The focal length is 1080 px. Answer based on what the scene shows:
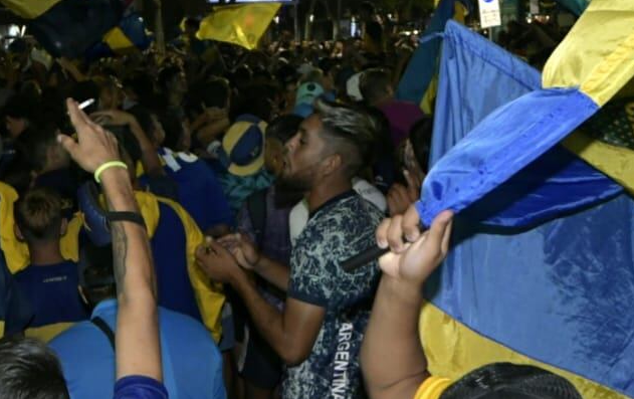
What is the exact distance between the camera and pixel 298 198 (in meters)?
5.95

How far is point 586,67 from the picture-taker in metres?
2.59

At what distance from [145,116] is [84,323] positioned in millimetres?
4327

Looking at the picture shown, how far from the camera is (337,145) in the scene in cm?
471

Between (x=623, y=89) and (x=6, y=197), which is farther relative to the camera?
(x=6, y=197)

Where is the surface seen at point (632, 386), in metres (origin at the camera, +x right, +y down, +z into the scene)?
(1.06, 0.63, 3.75)

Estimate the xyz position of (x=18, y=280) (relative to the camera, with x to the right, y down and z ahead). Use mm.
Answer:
(-1550, 424, 5535)

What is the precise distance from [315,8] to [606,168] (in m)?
65.7

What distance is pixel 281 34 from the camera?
1806 inches

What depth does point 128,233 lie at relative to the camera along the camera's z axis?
2932 millimetres

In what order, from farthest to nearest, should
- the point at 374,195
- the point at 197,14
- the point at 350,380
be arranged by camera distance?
the point at 197,14, the point at 374,195, the point at 350,380

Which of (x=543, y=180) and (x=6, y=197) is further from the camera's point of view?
(x=6, y=197)

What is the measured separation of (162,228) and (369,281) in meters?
1.57

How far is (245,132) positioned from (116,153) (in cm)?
500

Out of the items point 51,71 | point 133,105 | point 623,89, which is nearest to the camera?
point 623,89

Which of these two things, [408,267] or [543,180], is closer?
[408,267]

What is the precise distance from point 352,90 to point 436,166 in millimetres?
10318

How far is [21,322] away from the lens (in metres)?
5.06

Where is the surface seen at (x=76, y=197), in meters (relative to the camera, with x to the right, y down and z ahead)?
(-1.55, -0.01, 6.88)

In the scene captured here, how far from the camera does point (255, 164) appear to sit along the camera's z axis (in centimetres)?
802

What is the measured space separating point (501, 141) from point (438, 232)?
34 centimetres

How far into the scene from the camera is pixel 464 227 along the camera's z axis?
3.67m

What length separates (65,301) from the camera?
5.44 meters
